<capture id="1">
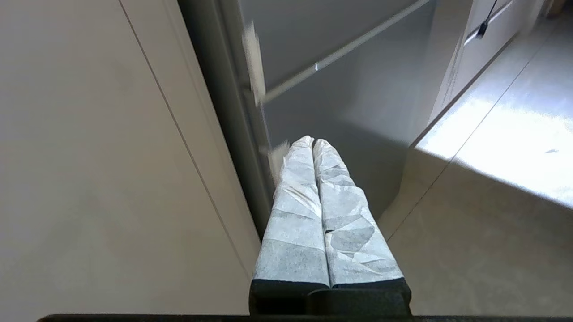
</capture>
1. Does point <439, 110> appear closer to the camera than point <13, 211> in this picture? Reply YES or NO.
NO
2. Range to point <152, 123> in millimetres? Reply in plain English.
Looks like 386 millimeters.
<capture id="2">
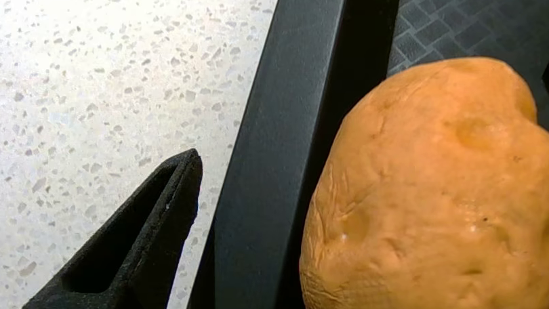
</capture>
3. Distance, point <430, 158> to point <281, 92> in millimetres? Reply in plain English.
About 66 millimeters apart.
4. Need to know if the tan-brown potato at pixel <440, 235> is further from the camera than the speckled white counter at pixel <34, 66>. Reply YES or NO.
NO
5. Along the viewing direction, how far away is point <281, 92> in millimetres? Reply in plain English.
Roughly 143 millimeters.
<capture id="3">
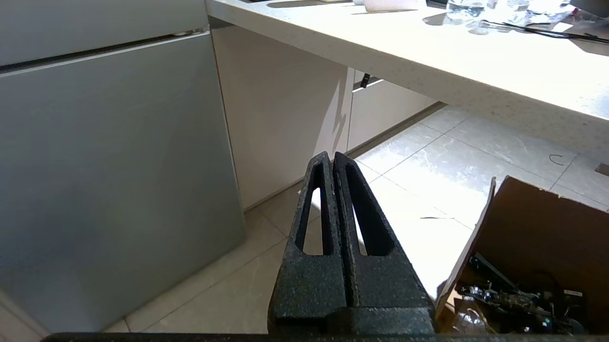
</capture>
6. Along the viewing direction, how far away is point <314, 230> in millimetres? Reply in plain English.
Roughly 1242 millimeters.
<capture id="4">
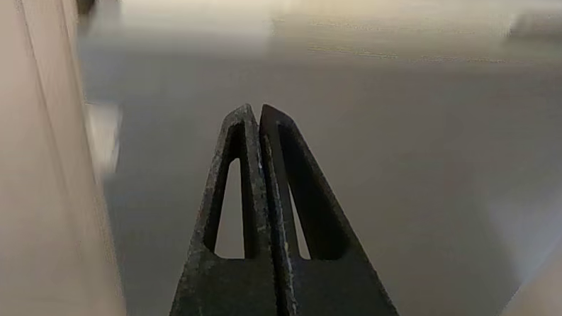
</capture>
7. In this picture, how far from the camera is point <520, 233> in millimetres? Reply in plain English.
Somewhere near 755 millimeters.
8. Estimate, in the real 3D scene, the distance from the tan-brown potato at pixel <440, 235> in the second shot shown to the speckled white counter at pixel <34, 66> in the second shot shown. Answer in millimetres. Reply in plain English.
My estimate is 214 millimeters.
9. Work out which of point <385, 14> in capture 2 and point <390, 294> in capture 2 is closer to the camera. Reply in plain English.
Point <390, 294> in capture 2 is closer to the camera.
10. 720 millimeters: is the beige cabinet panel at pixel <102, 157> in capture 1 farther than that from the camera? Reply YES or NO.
NO
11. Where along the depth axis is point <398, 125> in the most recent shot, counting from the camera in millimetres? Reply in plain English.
Around 586 millimeters.
